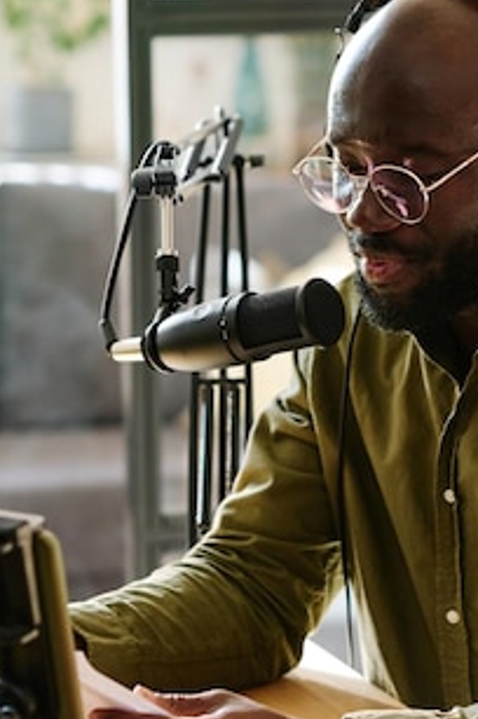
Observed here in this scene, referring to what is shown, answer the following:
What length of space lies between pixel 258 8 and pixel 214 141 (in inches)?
48.9

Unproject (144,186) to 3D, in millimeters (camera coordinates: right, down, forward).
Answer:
(-78, -142, 1704)

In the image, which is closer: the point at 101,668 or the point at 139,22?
the point at 101,668

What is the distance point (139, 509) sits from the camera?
3.26 m

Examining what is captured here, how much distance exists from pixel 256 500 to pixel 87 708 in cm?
45

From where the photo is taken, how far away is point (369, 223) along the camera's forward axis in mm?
1702

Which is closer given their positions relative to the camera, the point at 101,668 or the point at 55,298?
the point at 101,668

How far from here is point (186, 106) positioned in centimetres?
321

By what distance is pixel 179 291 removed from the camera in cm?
168

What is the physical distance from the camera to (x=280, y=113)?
410 centimetres

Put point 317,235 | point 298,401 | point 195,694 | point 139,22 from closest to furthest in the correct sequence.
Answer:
point 195,694 < point 298,401 < point 139,22 < point 317,235

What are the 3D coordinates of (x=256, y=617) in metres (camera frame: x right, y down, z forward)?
(0.02, 0.23, 1.80)

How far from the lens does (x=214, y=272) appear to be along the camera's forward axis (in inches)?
167

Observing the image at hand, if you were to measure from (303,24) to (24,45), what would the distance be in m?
3.93

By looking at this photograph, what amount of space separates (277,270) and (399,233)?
275 cm

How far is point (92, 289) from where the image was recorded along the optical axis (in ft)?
17.1

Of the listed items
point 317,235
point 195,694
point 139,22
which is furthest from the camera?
point 317,235

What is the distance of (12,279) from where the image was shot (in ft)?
17.0

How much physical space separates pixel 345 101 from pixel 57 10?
535 cm

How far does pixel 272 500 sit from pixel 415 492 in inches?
6.1

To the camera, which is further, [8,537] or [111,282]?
[111,282]

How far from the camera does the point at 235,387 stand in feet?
6.32

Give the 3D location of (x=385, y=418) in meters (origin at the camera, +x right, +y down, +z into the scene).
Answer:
(0.13, 0.05, 1.85)
